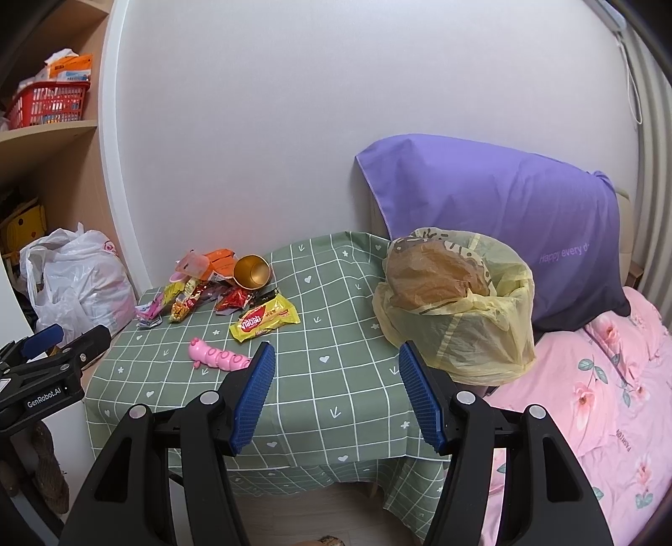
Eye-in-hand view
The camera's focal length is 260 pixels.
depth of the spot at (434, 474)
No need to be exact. About 32 cm
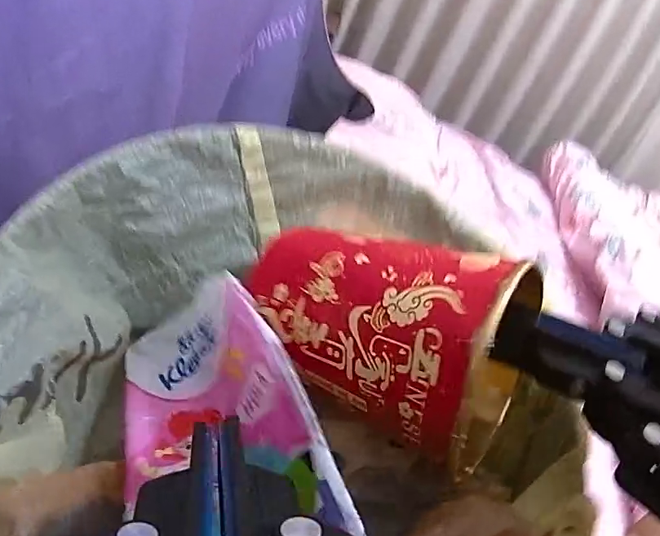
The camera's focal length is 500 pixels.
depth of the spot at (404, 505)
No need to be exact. About 15 cm
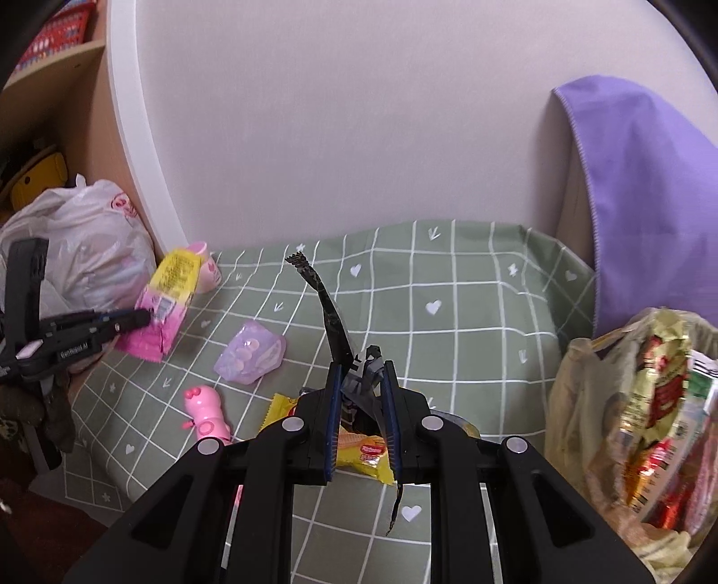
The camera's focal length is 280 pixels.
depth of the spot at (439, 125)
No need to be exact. About 25 cm
